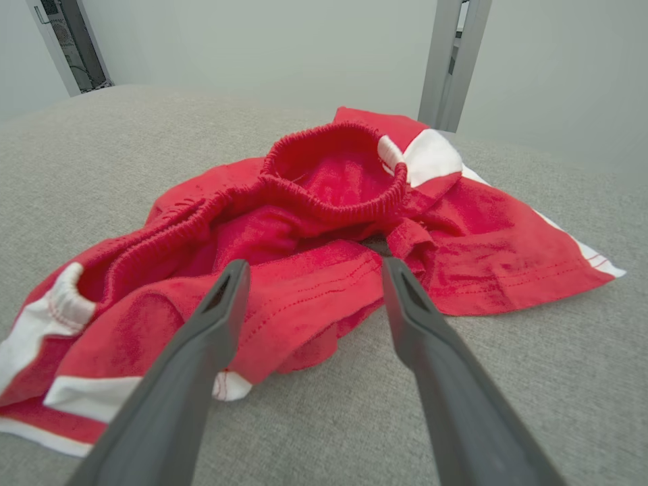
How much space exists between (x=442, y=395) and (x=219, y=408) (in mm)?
110

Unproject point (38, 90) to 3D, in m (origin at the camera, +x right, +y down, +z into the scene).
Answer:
(-0.659, -0.354, 0.702)

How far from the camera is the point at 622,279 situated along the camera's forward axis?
193 millimetres

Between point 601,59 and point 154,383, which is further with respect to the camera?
point 601,59

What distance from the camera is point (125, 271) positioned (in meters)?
0.129

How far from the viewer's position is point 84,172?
0.281m

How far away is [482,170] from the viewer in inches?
11.05

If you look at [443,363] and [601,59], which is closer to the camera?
[443,363]

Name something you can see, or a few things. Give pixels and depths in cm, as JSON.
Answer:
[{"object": "red cloth", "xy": [304, 270], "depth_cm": 15.8}]

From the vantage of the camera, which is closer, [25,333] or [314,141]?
[25,333]

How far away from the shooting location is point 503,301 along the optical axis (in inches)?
6.64

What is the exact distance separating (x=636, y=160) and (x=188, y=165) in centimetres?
65.6

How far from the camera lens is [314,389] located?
14.7cm

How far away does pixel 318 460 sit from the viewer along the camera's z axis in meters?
0.129

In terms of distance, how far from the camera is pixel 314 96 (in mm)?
712

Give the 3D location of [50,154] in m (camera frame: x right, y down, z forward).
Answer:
(-0.277, -0.090, 0.313)

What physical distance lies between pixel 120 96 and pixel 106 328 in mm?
473

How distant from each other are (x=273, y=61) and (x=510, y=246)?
2.271ft
